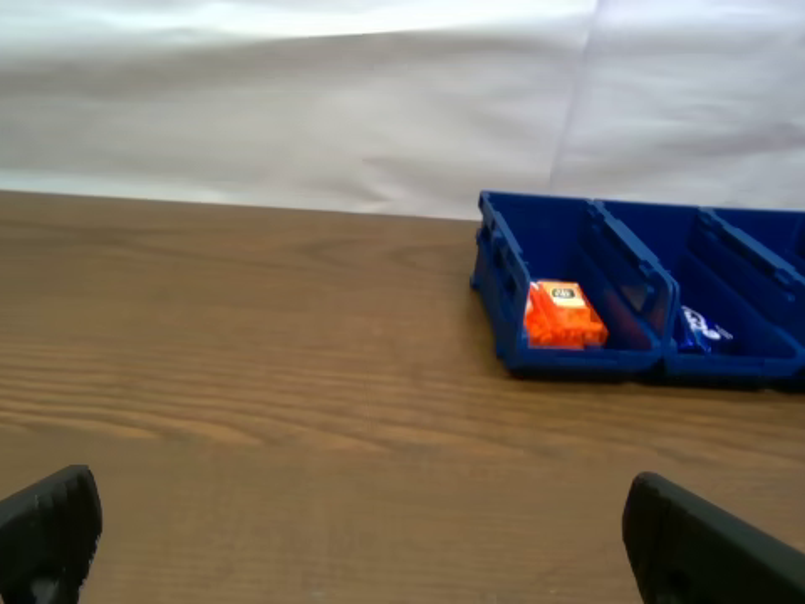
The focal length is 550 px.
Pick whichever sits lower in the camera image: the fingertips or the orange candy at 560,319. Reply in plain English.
The fingertips are lower in the camera image.
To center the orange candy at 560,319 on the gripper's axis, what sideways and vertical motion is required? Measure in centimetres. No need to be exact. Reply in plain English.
In the gripper frame, pointing the fingers straight at the orange candy at 560,319 calls for a shift of 13 cm right and 11 cm down.
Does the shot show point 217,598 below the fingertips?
Yes.
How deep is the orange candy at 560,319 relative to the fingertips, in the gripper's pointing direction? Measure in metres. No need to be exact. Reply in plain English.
The remaining forward travel before the fingers are even with the orange candy at 560,319 is 0.27 m.
